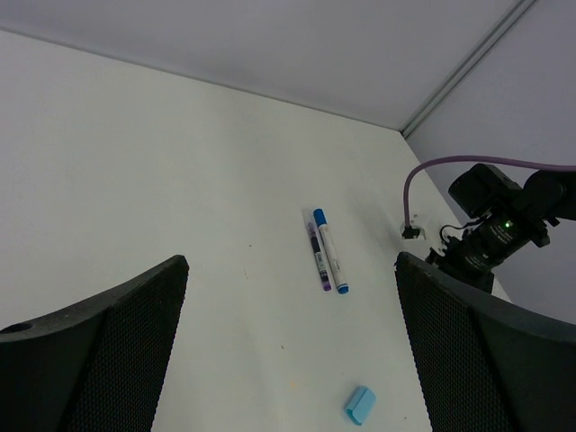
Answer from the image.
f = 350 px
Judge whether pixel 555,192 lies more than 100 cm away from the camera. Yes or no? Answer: no
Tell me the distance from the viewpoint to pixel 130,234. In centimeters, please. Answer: 40
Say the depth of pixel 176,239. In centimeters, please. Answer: 42
